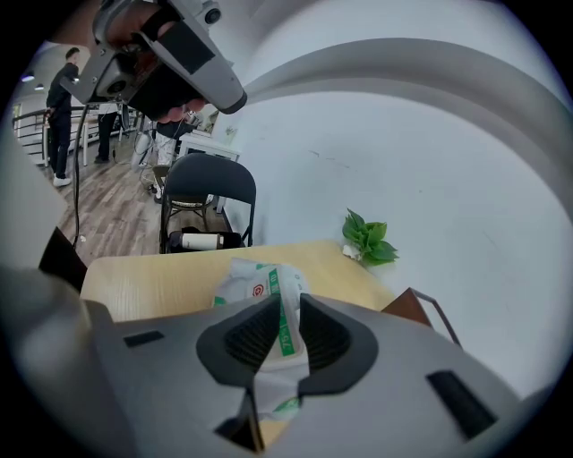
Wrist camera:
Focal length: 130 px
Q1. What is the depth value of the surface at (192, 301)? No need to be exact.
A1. 14 cm

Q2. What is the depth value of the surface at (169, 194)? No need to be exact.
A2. 47 cm

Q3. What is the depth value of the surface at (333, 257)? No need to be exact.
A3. 39 cm

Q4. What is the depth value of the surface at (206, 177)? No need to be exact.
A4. 56 cm

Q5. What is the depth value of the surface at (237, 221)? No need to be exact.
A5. 129 cm

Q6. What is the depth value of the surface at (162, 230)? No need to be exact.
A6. 47 cm

